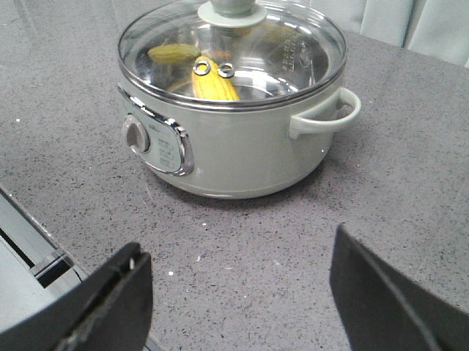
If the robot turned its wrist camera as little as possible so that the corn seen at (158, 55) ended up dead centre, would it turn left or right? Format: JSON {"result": "left"}
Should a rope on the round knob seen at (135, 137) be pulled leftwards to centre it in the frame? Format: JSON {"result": "no"}
